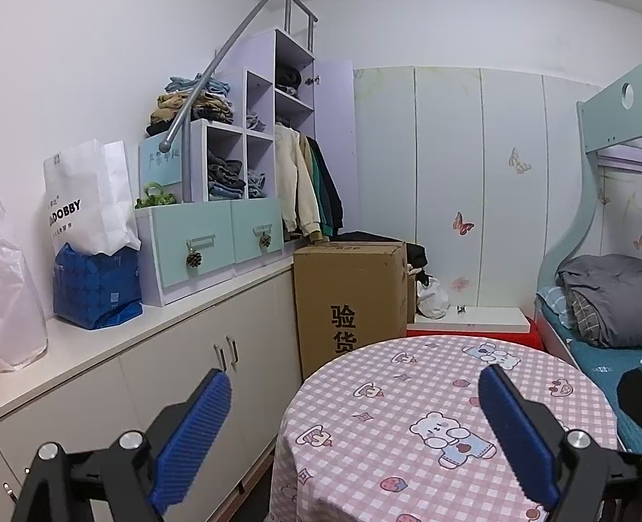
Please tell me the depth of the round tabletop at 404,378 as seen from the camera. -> Around 0.58 m
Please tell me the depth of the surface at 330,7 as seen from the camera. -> Around 1.81 m
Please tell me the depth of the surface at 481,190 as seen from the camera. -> Around 1.70 m
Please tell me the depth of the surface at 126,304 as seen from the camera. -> Around 0.83 m
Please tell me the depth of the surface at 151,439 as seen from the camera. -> Around 0.07 m
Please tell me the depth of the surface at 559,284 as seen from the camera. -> Around 1.55 m
